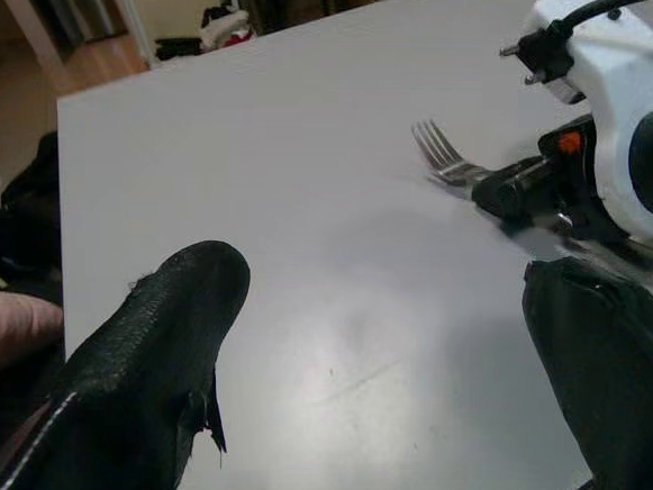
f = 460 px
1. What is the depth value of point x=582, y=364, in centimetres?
I'd estimate 7.8 centimetres.
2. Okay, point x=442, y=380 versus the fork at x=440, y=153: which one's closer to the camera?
Point x=442, y=380 is nearer the lens.
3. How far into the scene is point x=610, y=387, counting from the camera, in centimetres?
About 7.1 centimetres from the camera.
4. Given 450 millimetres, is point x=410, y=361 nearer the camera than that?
Yes
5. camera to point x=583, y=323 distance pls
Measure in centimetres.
Roughly 7.7 centimetres.
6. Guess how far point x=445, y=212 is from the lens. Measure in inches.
Its depth is about 11.5 inches.
